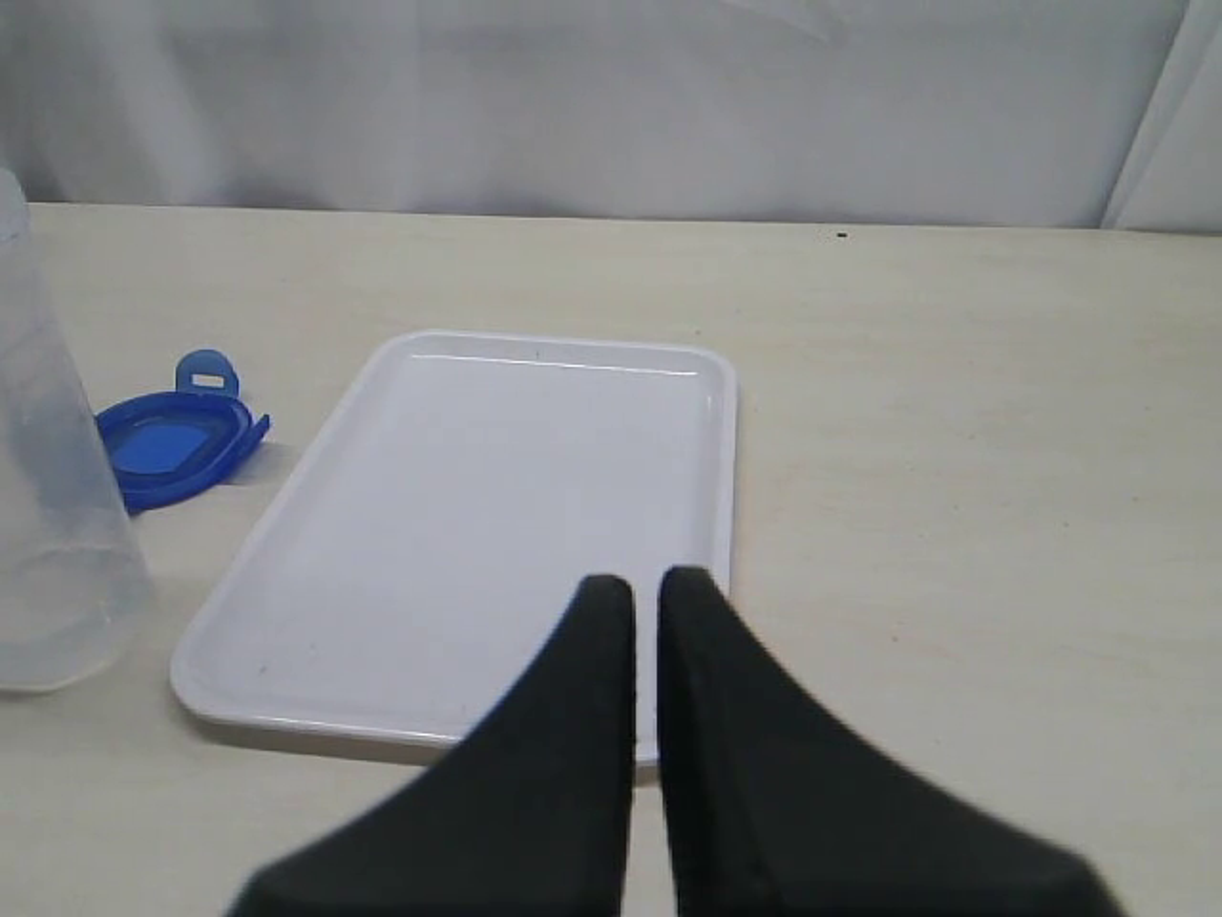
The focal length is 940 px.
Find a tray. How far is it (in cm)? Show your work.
Location: (480, 518)
Opposite edges: (263, 519), (732, 564)
Size in pixels = √((732 − 263)² + (564 − 519)²) = 471 px
True size ≈ 20.5 cm
Distance = focal length × true size / size in pixels = 940 × 20.5 / 471 = 40.9 cm
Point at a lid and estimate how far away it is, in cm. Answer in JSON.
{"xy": [174, 446], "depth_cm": 47.0}
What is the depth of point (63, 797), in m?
0.315
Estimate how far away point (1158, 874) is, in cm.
29.6
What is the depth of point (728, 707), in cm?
8.1
